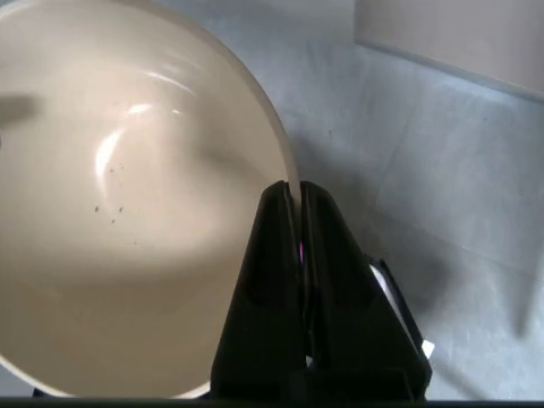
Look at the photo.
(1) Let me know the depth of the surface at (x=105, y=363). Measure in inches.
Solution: 5.9 in
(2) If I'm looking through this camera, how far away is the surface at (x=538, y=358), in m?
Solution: 0.653 m
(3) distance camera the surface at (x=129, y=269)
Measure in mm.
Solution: 175 mm
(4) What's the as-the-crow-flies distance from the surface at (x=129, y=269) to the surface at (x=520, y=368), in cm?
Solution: 75.2 cm
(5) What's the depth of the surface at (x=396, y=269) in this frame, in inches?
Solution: 27.3 in
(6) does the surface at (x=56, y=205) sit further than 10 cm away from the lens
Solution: yes
